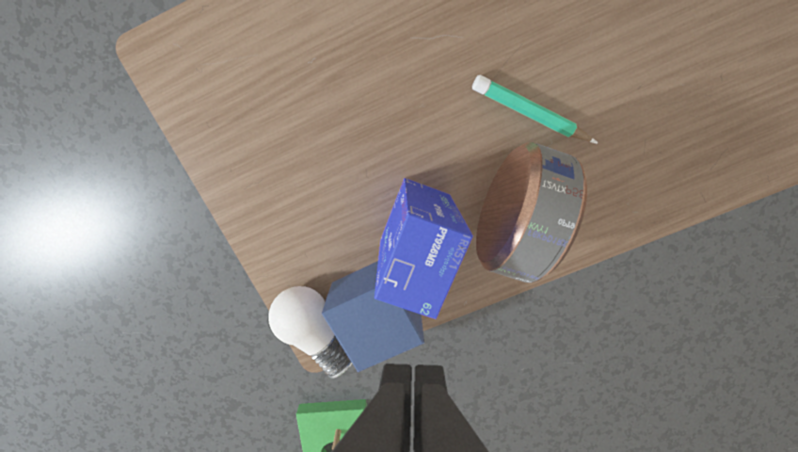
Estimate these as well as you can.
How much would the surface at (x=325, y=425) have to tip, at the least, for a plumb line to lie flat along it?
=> about 90°
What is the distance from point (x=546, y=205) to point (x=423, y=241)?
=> about 3 inches
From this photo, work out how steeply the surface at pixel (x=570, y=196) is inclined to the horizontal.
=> about 32°
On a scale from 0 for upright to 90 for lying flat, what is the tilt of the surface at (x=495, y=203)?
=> about 0°
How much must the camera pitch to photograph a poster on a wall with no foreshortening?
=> about 73°
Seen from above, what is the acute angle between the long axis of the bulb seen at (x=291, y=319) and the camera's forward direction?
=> about 33°
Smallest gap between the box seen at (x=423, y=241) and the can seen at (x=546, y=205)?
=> about 1 inch
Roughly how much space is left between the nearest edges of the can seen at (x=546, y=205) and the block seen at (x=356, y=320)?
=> about 2 inches
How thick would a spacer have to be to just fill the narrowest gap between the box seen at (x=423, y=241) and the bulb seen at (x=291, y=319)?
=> about 2 inches
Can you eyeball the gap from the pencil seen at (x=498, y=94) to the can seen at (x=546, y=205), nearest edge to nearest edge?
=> about 1 inch
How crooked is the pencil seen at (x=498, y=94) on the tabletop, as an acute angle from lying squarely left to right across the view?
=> about 25°
